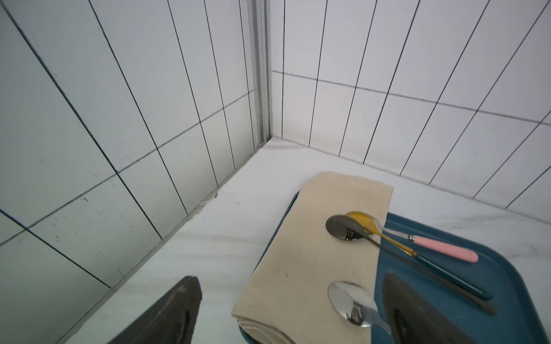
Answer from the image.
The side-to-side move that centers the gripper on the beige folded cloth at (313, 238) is 0.043m right.
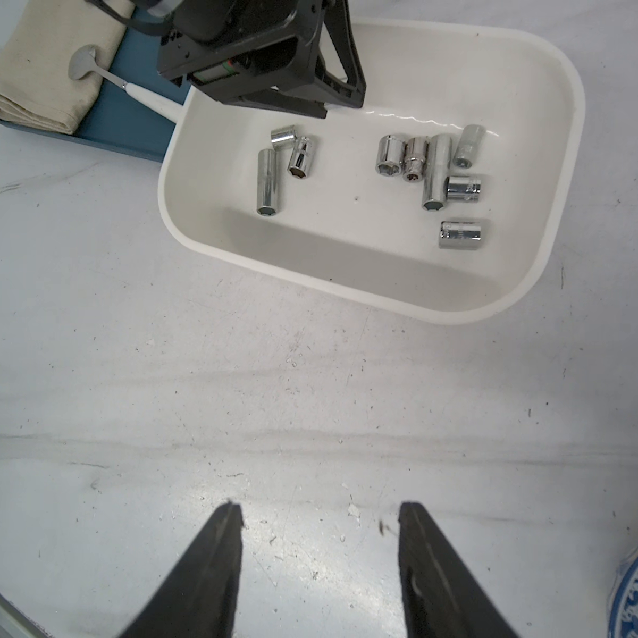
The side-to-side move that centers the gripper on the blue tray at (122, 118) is 0.202m left.
